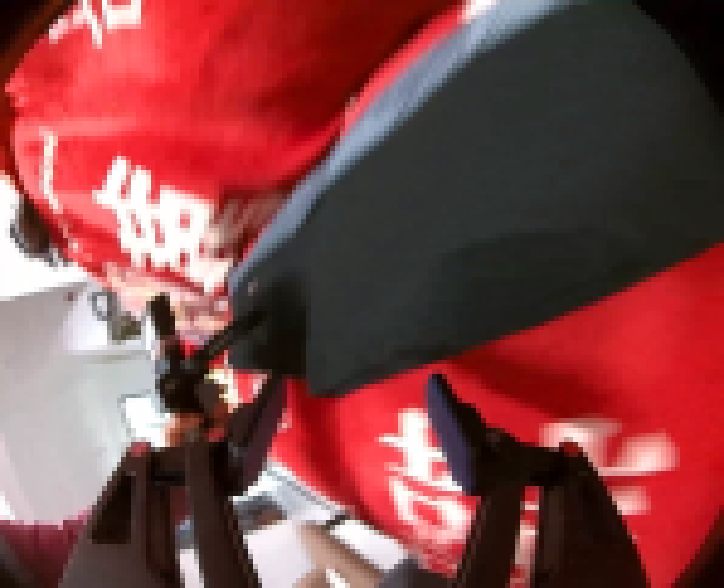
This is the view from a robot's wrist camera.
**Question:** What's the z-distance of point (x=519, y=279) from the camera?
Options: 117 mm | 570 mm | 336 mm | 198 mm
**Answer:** 117 mm

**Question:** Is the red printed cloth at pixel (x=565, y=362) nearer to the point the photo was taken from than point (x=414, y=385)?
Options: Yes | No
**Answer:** Yes

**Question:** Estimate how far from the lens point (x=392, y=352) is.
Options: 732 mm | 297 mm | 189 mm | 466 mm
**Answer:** 189 mm

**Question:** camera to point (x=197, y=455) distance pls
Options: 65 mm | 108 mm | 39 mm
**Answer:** 65 mm

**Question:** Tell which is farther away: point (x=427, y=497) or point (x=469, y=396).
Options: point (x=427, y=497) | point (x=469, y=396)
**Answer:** point (x=427, y=497)

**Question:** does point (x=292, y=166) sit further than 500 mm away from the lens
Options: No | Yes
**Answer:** No

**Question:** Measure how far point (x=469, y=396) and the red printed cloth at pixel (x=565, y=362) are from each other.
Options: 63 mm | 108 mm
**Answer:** 63 mm

